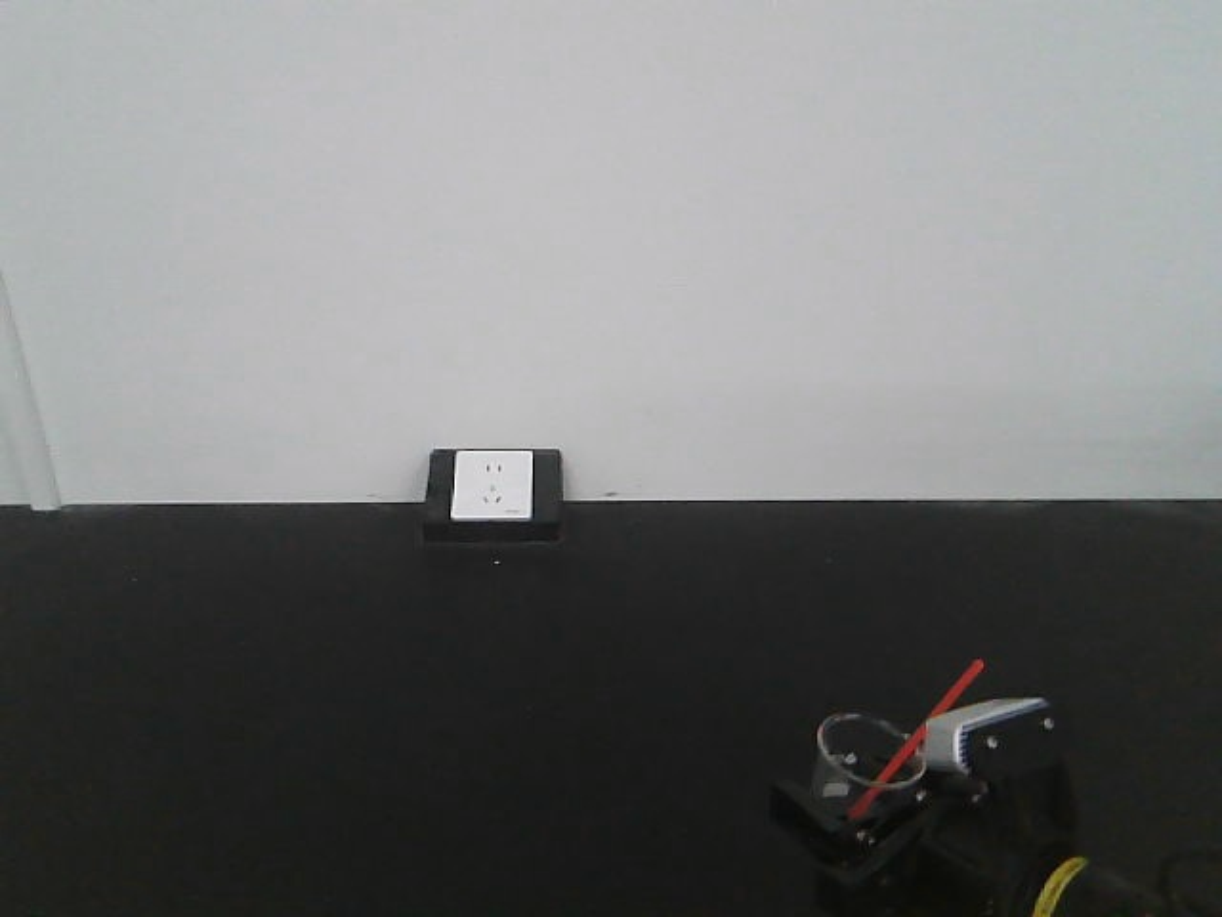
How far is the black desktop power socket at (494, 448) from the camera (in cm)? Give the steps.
Edges: (428, 451), (560, 446)
True span: about 14.9 cm
Span in the image = sqrt((560 - 428)^2 + (451 - 446)^2) = 132 px
Focal length: about 940 px
Distance = focal length * true span / span in the image = 940 * 14.9 / 132 = 106.1 cm
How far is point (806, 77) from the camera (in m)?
0.910
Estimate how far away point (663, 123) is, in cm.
92.4
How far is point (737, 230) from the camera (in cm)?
96.6
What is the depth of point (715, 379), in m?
1.035
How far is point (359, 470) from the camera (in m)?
1.074
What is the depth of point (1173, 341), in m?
1.027
